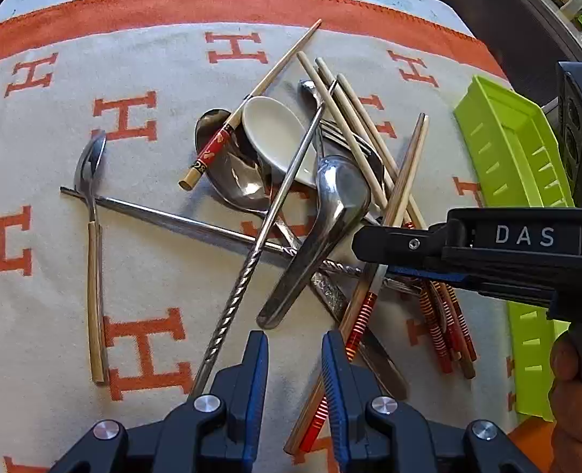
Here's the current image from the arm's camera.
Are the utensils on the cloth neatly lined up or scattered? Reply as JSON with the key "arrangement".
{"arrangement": "scattered"}

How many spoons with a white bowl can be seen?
Just one

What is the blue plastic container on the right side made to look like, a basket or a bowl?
The plastic container on the right is bright green, not blue, and it looks like a basket.

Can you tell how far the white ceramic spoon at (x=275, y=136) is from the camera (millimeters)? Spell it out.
one hundred ninety-three millimetres

